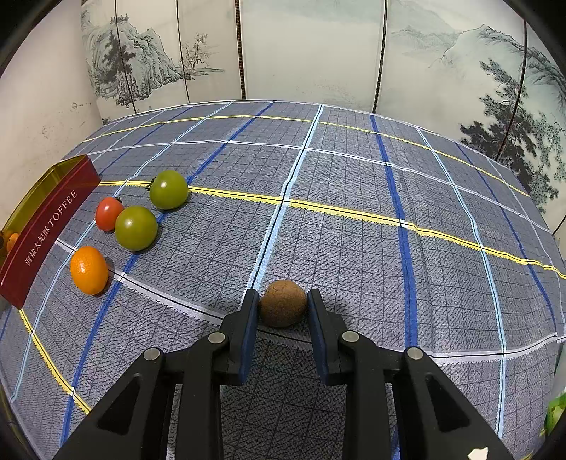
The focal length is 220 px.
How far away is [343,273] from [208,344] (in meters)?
0.10

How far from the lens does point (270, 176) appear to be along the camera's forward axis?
0.21 metres

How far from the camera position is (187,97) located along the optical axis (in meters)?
0.94

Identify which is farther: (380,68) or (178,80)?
(178,80)

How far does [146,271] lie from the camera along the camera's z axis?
0.463 feet

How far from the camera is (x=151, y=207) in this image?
186 mm

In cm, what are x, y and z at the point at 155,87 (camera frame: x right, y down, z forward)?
(-75.2, -91.4, 89.8)

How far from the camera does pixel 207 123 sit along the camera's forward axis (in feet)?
1.09

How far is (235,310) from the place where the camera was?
0.411 ft

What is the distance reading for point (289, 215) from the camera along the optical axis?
17.5cm

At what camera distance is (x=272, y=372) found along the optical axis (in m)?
0.10

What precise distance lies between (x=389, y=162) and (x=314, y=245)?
0.557ft

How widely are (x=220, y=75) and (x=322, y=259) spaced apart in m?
0.95

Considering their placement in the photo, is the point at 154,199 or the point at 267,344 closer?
the point at 267,344

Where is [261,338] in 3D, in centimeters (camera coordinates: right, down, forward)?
(-1.1, 5.6, 11.4)

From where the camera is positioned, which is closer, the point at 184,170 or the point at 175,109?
the point at 184,170

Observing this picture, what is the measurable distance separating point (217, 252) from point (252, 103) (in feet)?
1.30
